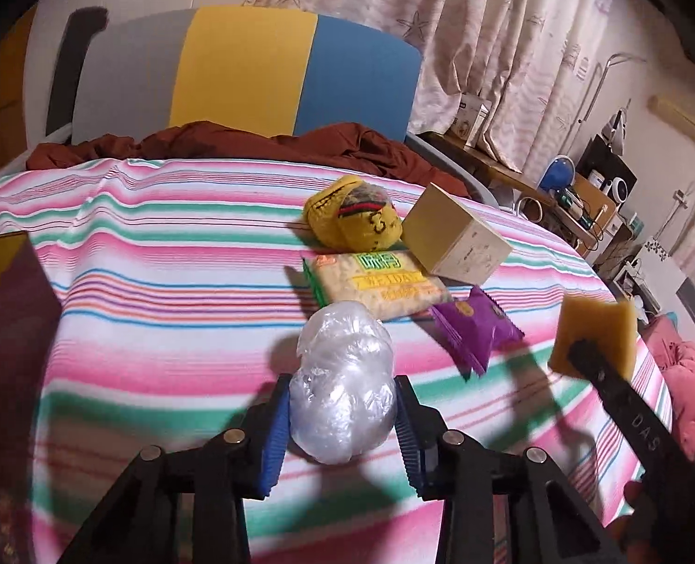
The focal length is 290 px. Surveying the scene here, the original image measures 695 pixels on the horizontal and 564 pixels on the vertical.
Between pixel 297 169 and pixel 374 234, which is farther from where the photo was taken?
pixel 297 169

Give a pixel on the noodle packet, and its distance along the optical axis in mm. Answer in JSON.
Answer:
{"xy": [374, 283], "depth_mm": 175}

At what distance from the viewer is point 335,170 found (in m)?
0.37

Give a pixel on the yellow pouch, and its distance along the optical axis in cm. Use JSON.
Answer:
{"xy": [354, 218], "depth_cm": 18.5}

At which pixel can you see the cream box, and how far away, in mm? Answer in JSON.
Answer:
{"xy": [456, 242], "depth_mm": 191}

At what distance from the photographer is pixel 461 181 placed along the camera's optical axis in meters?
0.61

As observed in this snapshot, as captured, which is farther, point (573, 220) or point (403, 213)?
point (573, 220)

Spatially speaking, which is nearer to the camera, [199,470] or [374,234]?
[199,470]

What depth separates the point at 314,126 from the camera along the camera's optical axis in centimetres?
77.6

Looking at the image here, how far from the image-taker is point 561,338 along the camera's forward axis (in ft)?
0.52

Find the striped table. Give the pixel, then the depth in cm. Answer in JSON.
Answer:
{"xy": [157, 307], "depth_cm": 13.1}

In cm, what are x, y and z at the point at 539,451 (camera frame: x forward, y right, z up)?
(5.9, 5.7, -4.8)

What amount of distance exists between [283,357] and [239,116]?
2.634ft

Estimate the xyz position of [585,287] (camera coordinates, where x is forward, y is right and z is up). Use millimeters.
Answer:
(390, 436, 1)

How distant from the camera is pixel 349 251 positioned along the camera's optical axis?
20.4 centimetres

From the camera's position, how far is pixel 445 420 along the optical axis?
0.14 metres

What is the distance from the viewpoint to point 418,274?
7.92 inches

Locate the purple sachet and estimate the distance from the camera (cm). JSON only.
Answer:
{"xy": [477, 328], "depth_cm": 17.0}

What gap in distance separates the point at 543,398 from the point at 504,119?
4.194ft

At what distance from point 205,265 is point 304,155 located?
276 mm

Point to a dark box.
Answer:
(9, 354)

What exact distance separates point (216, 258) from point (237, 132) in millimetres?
260

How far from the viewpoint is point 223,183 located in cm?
25.9
